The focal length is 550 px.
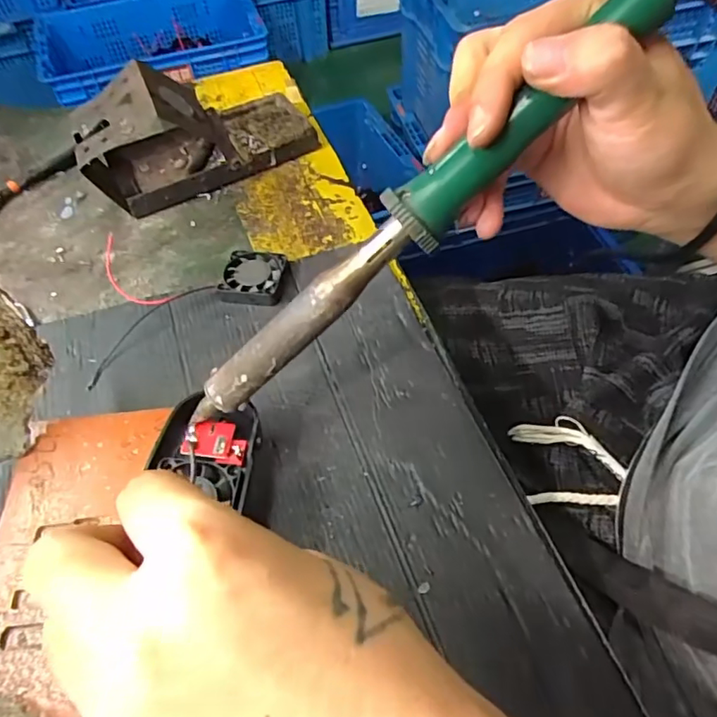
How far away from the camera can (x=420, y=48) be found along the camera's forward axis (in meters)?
1.075

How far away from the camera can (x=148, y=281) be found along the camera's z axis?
1.273 ft

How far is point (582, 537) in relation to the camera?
0.354 metres

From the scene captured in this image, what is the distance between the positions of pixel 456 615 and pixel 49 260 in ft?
1.199

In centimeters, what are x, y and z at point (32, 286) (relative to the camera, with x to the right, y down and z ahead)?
(-23.1, -5.1, 39.2)

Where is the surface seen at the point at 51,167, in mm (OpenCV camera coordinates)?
(-253, -158, 457)

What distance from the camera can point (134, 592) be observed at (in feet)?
0.458

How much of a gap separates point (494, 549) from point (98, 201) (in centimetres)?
38.6

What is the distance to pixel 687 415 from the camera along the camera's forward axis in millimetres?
363

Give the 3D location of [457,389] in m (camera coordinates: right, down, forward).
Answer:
(0.058, 0.018, 0.322)

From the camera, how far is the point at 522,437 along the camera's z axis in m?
0.391

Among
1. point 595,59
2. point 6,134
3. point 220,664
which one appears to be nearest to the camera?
point 220,664

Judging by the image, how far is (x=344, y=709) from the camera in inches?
5.11

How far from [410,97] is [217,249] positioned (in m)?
0.983

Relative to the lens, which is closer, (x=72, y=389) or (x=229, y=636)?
(x=229, y=636)

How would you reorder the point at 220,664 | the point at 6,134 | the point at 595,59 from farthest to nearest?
the point at 6,134 → the point at 595,59 → the point at 220,664

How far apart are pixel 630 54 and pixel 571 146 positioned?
0.228 feet

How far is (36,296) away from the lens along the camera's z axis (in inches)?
15.23

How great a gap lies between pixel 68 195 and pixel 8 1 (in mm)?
1515

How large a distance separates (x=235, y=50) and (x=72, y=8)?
54.4 cm

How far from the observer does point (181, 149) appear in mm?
462

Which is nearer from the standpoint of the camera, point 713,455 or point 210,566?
point 210,566

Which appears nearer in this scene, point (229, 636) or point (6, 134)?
point (229, 636)
